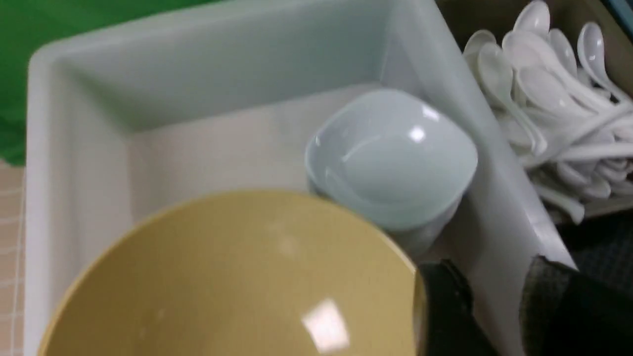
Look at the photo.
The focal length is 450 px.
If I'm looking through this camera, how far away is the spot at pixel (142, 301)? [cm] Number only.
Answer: 28.8
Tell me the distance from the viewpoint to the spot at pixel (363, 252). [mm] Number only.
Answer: 293
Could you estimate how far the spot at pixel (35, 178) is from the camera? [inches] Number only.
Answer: 14.9
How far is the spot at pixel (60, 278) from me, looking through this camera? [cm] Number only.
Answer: 34.6
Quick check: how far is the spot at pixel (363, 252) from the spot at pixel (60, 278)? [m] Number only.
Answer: 0.236
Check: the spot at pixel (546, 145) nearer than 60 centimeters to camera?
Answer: yes
